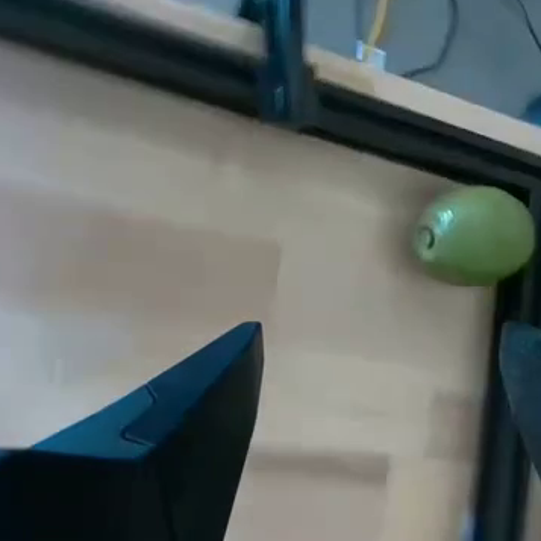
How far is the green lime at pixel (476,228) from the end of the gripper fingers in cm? 13 centimetres
